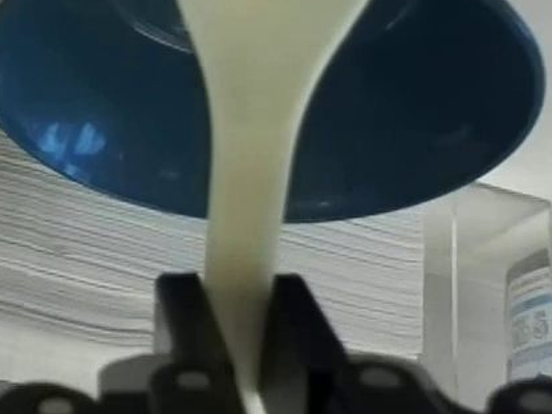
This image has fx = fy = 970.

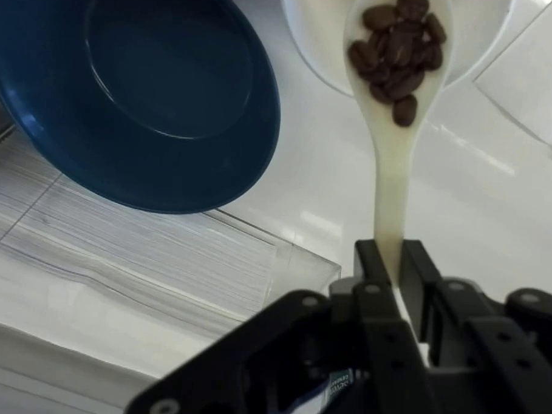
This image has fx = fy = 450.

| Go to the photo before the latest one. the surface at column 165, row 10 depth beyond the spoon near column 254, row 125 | 209 mm |
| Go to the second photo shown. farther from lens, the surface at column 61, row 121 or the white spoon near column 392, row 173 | the surface at column 61, row 121 |
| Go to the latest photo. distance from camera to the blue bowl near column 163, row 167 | 342 mm |
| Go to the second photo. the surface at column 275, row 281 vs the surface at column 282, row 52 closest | the surface at column 282, row 52 |
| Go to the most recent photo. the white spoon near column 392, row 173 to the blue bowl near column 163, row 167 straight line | 220 mm |
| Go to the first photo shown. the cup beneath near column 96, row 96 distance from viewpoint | 367 mm |
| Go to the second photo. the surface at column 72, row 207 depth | 344 mm |
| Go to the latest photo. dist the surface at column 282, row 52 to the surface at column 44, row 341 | 308 mm |
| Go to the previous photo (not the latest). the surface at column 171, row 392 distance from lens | 124 mm |
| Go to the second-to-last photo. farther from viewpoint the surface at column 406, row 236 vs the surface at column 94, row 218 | the surface at column 406, row 236 |
